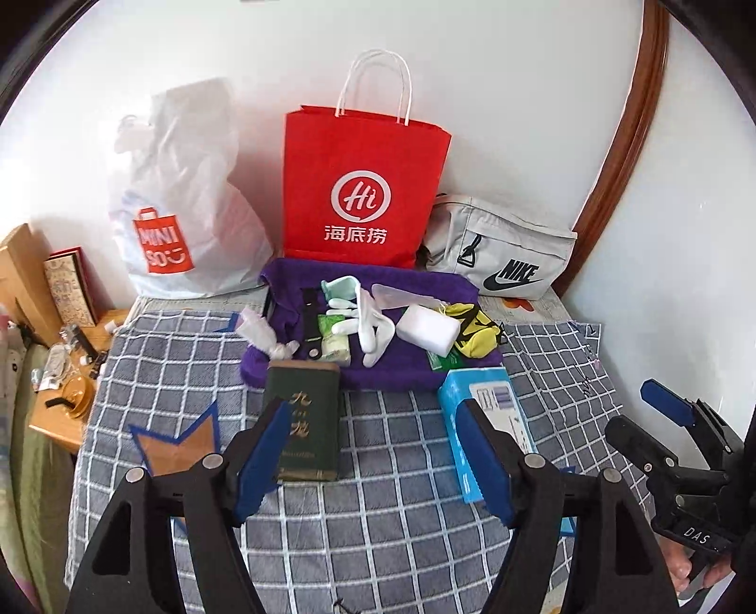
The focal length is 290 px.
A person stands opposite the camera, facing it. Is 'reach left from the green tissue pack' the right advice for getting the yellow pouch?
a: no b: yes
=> b
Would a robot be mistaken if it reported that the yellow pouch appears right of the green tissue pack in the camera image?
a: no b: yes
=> a
